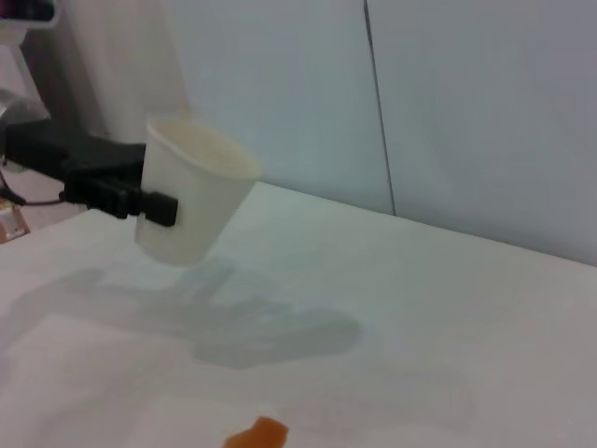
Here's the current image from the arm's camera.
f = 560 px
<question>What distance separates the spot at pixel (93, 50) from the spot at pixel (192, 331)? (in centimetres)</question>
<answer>Somewhere around 120.8 cm.</answer>
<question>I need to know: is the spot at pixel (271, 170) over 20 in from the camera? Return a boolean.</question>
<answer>True</answer>
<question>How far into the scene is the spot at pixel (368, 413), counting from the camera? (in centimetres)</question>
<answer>About 37.7 cm from the camera.</answer>
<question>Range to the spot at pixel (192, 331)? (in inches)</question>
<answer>Somewhere near 20.0 in.</answer>
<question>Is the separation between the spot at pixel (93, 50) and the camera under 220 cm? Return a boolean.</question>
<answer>True</answer>
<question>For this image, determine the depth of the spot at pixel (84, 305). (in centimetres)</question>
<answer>59.9 cm, roughly.</answer>
